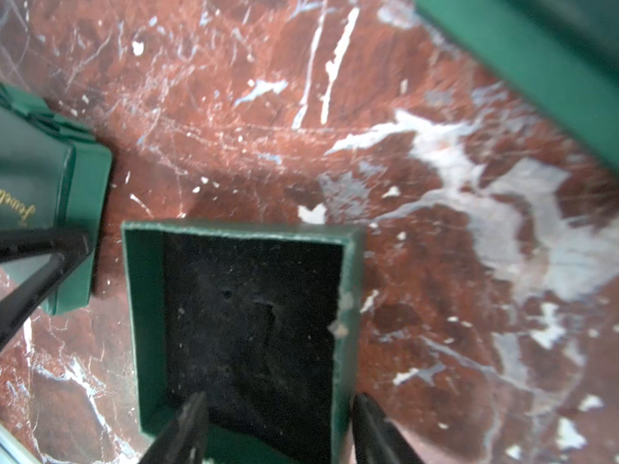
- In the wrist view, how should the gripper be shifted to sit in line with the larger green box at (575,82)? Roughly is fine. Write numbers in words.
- right: fifty-four millimetres, up: ninety millimetres
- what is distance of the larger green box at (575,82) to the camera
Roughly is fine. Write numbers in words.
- fifty-one millimetres
